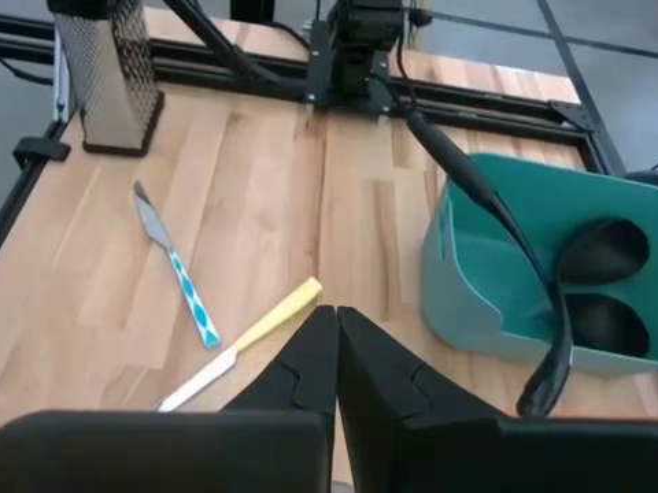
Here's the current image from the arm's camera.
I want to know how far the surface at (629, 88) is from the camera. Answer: approximately 253.6 centimeters
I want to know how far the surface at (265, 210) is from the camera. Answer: approximately 52.6 centimeters
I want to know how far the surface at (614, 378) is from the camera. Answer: approximately 48.5 centimeters
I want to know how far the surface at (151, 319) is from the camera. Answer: approximately 42.5 centimeters
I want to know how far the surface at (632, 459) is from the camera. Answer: approximately 3.6 centimeters
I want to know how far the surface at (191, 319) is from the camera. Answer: approximately 43.3 centimeters
